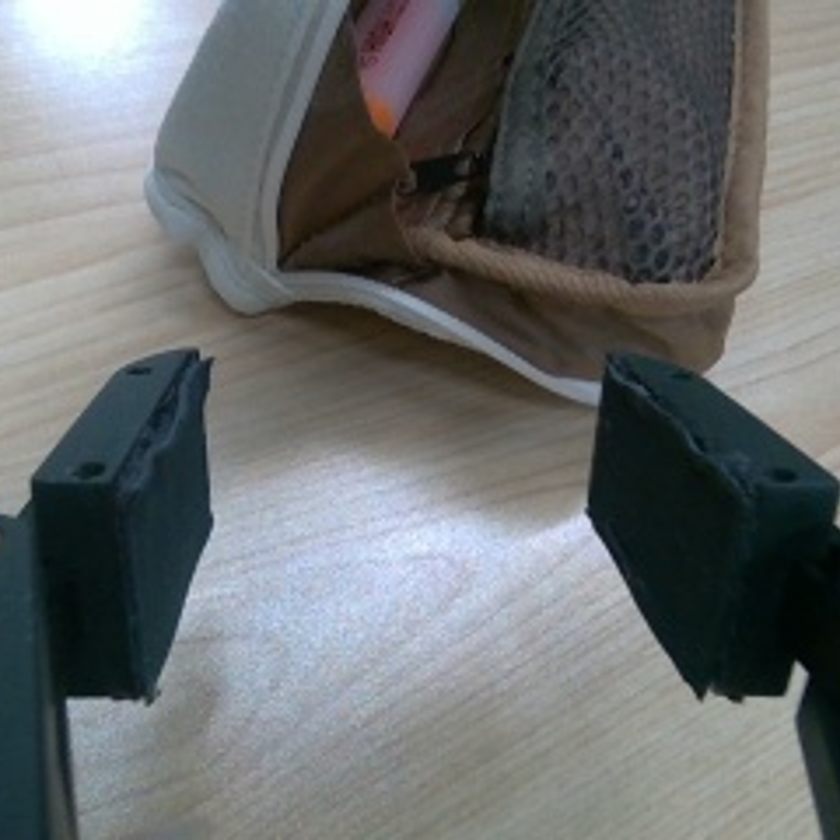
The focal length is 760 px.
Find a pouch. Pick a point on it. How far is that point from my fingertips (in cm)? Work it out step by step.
Where the fingertips would meet: at (421, 434), depth: about 11.2 cm
Pouch: at (537, 225), depth: about 13.6 cm
Ahead = object depth - fingertip depth = 13.6 - 11.2 = 2.4 cm
Right of the fingertips: about 2.3 cm
Down from the fingertips: about -3.7 cm
Total distance = sqrt(ahead^2 + right^2 + down^2) = sqrt(2.4^2 + 2.3^2 + (-3.7)^2) = 5.0 cm
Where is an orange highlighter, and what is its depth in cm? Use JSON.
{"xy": [400, 61], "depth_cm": 14.0}
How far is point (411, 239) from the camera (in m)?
0.138
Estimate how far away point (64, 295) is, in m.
0.168
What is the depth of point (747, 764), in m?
0.128
